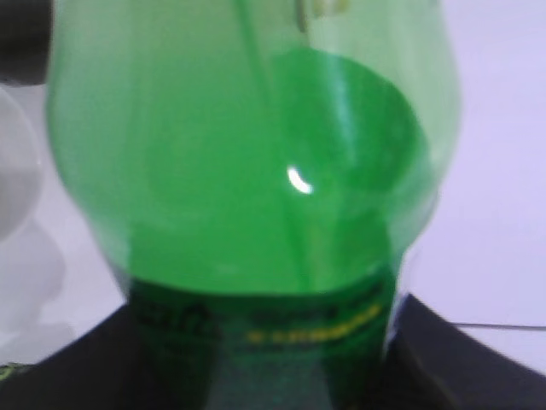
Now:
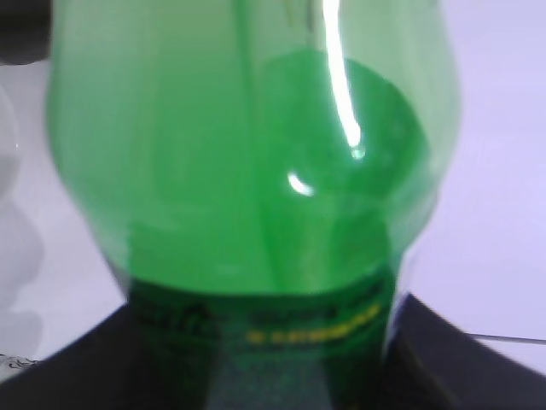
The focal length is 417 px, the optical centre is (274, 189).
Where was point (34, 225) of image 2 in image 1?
[56, 242]
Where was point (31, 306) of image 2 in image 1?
[57, 320]
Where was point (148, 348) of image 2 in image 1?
on the gripper
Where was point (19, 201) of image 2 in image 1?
[40, 219]
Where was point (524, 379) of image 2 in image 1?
on the gripper
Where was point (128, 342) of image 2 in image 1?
on the gripper
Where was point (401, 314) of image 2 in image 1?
on the gripper
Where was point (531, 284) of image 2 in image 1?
out of view
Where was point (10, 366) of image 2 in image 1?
hidden
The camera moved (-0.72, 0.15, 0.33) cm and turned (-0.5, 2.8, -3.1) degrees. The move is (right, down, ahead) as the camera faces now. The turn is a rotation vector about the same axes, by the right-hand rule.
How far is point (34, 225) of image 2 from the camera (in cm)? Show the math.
Match in image 1: (56, 242)
Lens distortion: small
With the camera's turn undone = (56, 242) rotated by (0.5, -2.8, 3.1) degrees = (27, 227)
Shift in x = 27 - 34 = -7 px, too small to triangulate
Depth by eye ≈ 29.5 cm
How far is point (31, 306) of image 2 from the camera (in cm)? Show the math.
Match in image 1: (57, 320)
Lens distortion: small
With the camera's turn undone = (57, 320) rotated by (0.5, -2.8, 3.1) degrees = (24, 307)
Shift in x = 24 - 31 = -7 px, too small to triangulate
Depth by eye ≈ 29.6 cm
